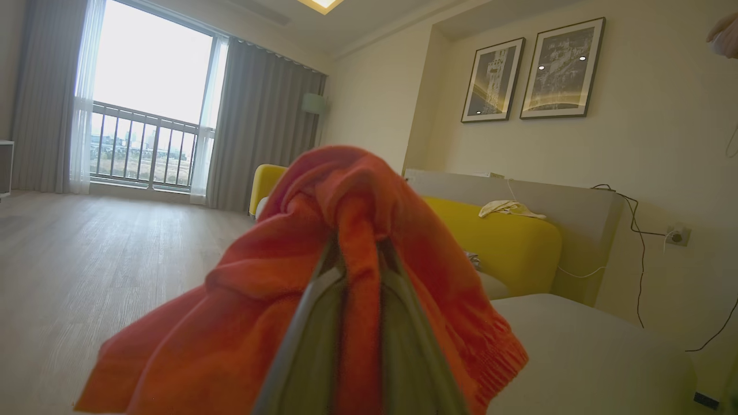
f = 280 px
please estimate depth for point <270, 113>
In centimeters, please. 343.8
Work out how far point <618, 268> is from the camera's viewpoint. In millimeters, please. 1364
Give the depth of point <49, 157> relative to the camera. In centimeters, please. 234.7
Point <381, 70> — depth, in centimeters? 291.0
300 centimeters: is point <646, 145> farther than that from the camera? No
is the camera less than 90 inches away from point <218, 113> No
